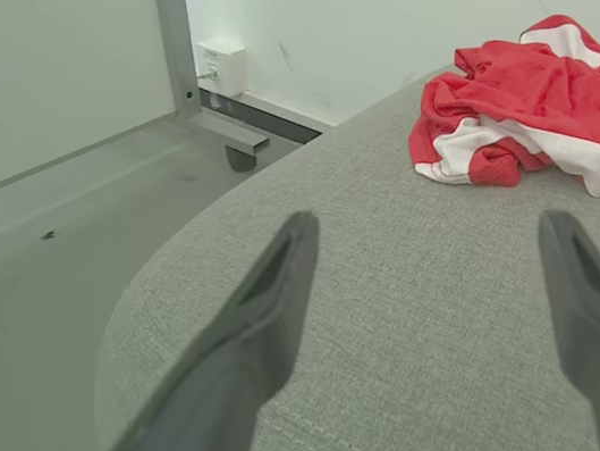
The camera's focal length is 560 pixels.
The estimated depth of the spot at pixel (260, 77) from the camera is 1.08 meters.
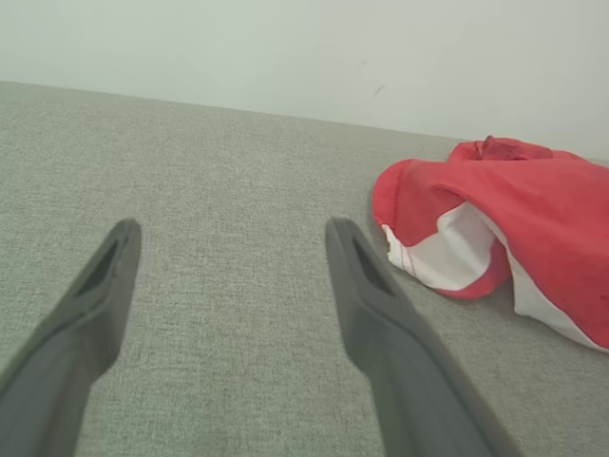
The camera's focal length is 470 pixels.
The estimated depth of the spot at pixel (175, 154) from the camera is 0.34 meters.
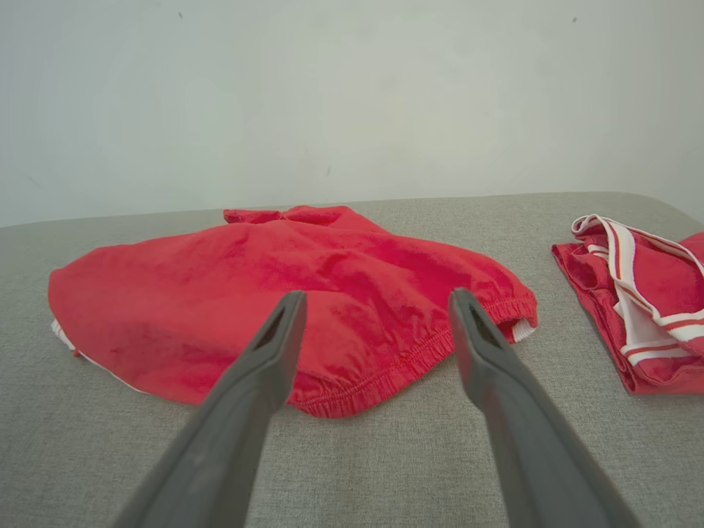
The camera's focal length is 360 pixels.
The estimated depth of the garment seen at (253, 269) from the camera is 0.26 meters.
